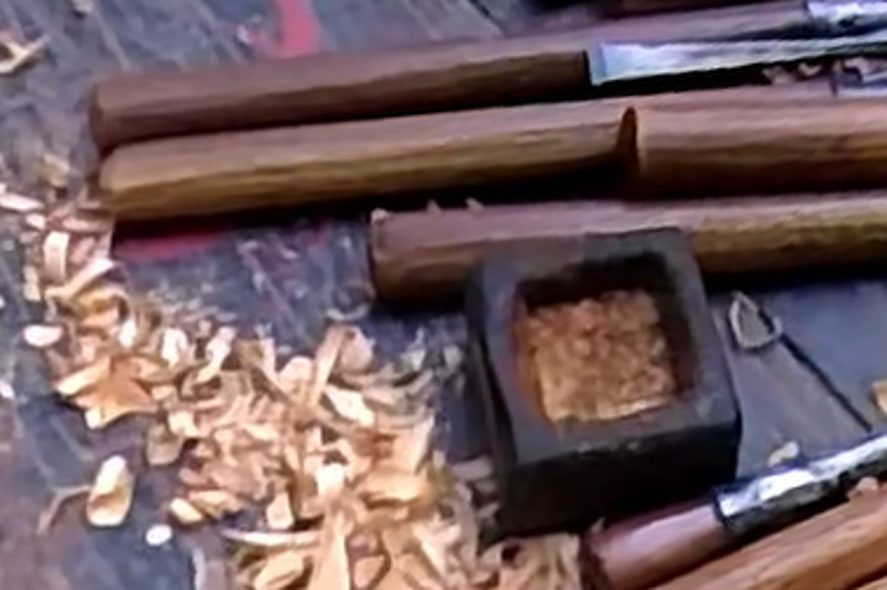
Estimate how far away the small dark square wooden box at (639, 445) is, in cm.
30.9
